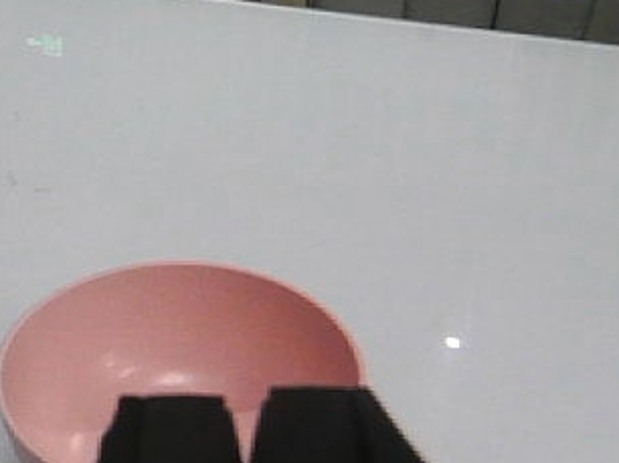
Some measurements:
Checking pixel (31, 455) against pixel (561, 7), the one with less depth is pixel (31, 455).
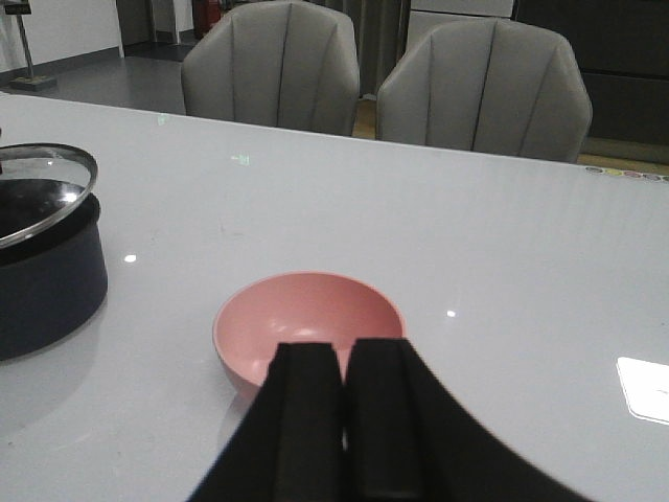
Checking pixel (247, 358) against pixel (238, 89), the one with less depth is pixel (247, 358).
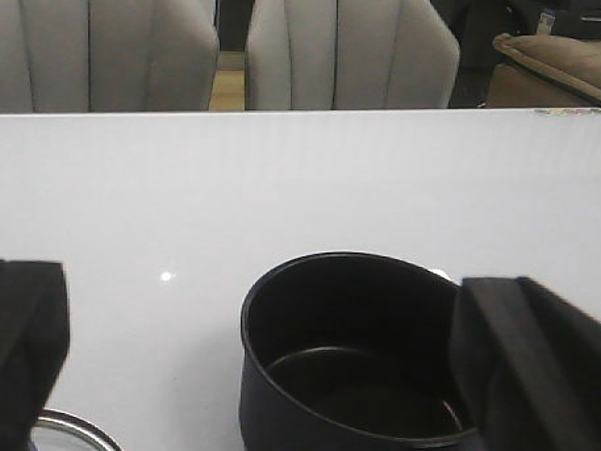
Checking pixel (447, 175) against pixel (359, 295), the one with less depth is pixel (359, 295).
